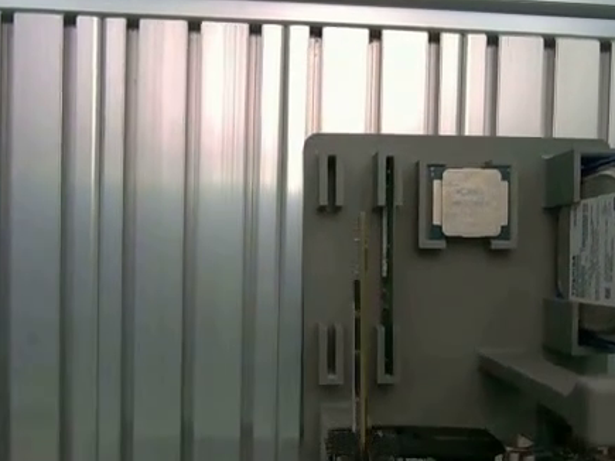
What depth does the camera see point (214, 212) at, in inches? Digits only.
14.6
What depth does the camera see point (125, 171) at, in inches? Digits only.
14.7
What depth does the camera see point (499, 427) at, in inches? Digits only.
14.0
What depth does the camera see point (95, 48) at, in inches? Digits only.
14.9
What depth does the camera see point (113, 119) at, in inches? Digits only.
14.8
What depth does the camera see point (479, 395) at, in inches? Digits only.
14.1
